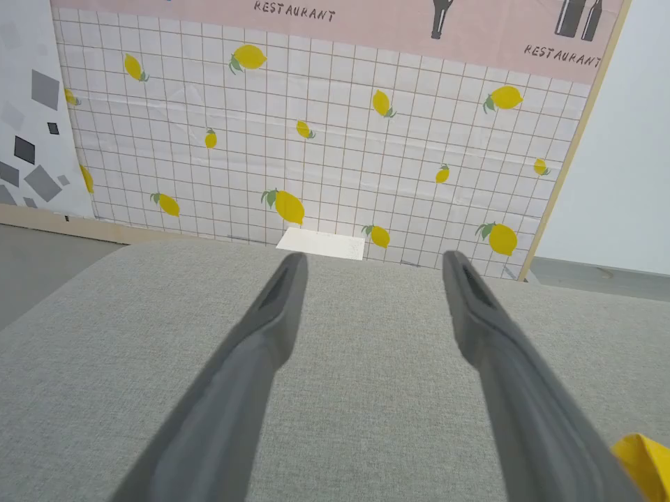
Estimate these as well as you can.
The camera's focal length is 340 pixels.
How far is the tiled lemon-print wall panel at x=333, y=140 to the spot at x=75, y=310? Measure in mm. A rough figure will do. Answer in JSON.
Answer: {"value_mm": 647}
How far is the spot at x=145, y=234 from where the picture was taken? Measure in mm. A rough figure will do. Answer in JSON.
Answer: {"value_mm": 1027}
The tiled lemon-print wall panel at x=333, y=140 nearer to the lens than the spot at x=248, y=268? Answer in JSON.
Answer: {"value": false}
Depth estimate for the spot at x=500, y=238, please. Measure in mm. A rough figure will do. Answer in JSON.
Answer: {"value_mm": 897}
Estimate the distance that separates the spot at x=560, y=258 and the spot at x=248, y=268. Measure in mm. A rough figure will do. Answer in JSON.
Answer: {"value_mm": 1114}
